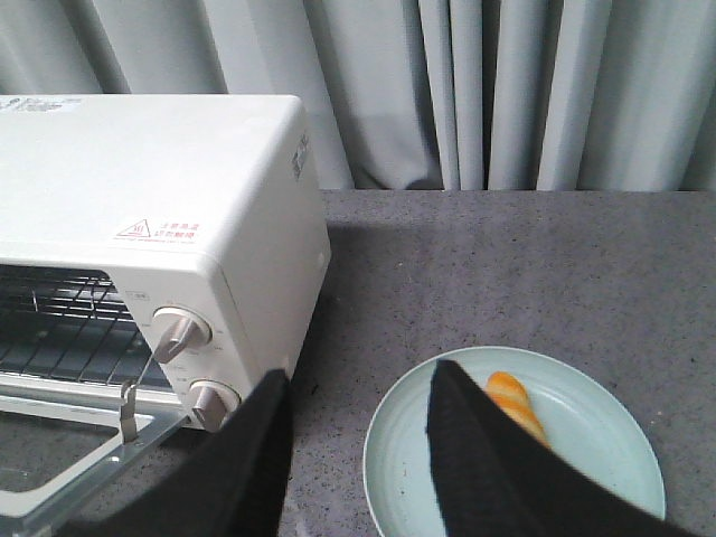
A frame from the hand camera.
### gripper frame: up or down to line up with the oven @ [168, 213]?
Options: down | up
down

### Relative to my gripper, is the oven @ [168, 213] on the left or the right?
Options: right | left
left

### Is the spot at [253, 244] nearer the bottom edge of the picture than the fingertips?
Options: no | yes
no

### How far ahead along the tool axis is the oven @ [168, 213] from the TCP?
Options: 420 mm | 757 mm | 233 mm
233 mm

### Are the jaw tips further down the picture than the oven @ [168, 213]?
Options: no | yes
yes

